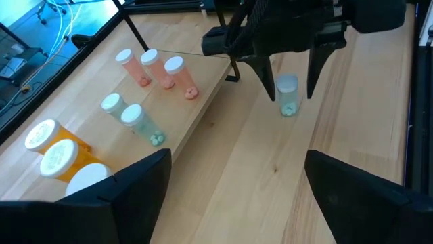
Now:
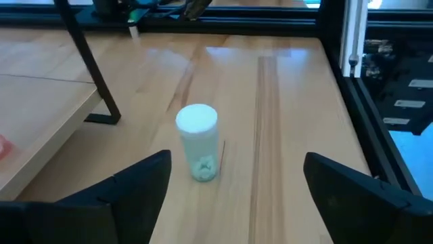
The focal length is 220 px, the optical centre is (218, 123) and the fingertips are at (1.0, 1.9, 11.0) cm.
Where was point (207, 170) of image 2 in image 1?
[290, 110]
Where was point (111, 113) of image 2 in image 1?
[236, 74]
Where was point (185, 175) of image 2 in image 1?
[277, 112]
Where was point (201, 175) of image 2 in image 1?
[286, 113]
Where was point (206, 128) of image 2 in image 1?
[290, 90]
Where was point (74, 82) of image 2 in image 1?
[217, 57]
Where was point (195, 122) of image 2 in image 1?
[285, 86]
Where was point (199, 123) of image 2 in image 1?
[287, 87]
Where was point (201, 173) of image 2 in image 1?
[287, 111]
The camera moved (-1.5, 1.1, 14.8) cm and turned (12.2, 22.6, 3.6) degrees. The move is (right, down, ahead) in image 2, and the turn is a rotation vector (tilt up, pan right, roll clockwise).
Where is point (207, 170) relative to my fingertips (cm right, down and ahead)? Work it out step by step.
In image 1: (290, 110)
Lens distortion: small
Corrected for the turn = (290, 110) rotated by (-12.2, -22.6, -3.6) degrees = (201, 156)
Disparity in y = 156 - 170 = -14 px
Pixels from centre = 156 - 123 = 33 px
Depth = (focal length × move down - pixels from centre × move ahead) / disparity = (220 × 1.1 - 33 × 14.8) / (-14) = (242 - 488.4) / (-14) = -246.4 / (-14) = 17.6 cm
Right of the camera = (x - centre x) × depth / focal length = (207 - 218) × 17.6 / 220 = -0.9 cm
Down from the camera = (y - centre y) × depth / focal length = (170 - 123) × 17.6 / 220 = 3.8 cm
From the fingertips = (right, down, depth) - fingertips = (-0.9, 3.8, 17.6) - (1.0, 1.9, 11.0) = (-1.9, 1.9, 6.6) cm
Between the fingers? no
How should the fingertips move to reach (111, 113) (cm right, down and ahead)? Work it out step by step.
In image 1: (236, 74)
Lens distortion: small
Corrected for the turn = (236, 74) rotated by (-12.2, -22.6, -3.6) degrees = (145, 123)
Disparity in x = 145 - 111 = 34 px
Pixels from centre = 145 - 218 = -73 px
Depth = (focal length × move right - pixels from centre × move ahead) / disparity = (220 × (-1.5) - (-73) × 14.8) / 34 = (-330 - (-1080.4)) / 34 = 750.4 / 34 = 22.1 cm
Right of the camera = (x - centre x) × depth / focal length = (111 - 218) × 22.1 / 220 = -10.7 cm
Down from the camera = (y - centre y) × depth / focal length = (113 - 123) × 22.1 / 220 = -1.0 cm
From the fingertips = (right, down, depth) - fingertips = (-10.7, -1.0, 22.1) - (1.0, 1.9, 11.0) = (-11.7, -2.9, 11.1) cm
Between the fingers? no
